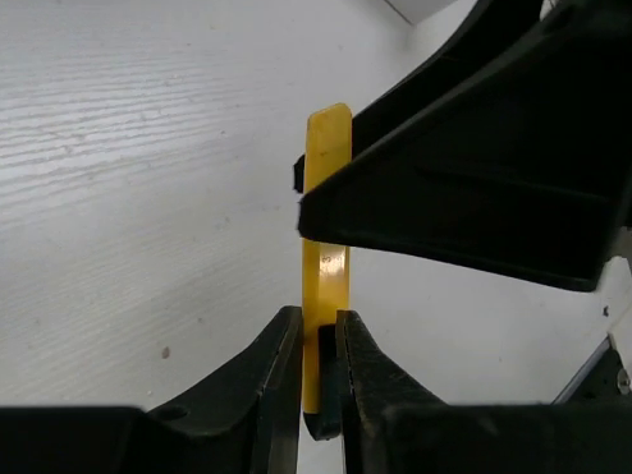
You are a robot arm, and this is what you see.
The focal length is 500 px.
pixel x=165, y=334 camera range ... 25.1 cm.
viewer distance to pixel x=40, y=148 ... 23.3 cm.
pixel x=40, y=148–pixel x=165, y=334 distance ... 10.3 cm.
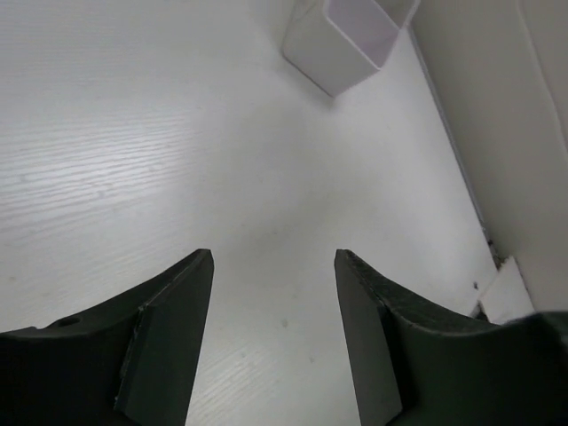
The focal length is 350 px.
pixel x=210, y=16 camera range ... 33.3 cm.
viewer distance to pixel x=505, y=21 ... 56.3 cm.
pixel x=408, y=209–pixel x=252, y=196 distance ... 25.7 cm.
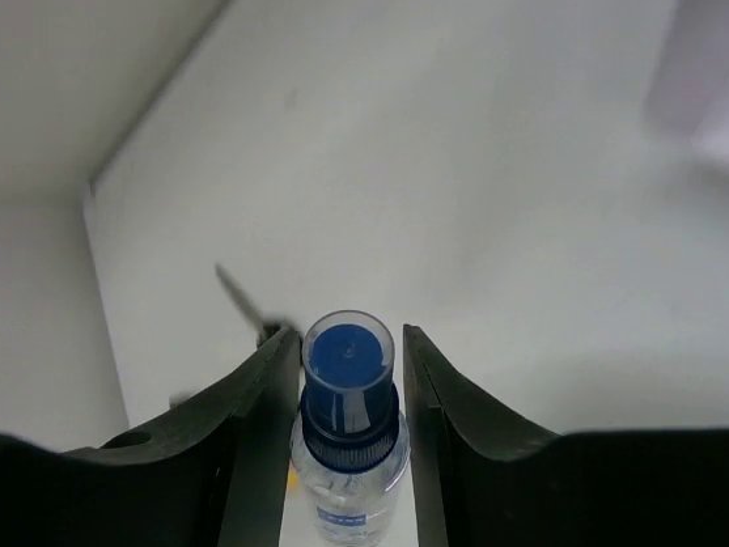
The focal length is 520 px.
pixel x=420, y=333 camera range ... 13.7 cm.
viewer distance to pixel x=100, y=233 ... 74.3 cm.
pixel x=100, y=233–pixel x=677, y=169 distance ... 73.2 cm.
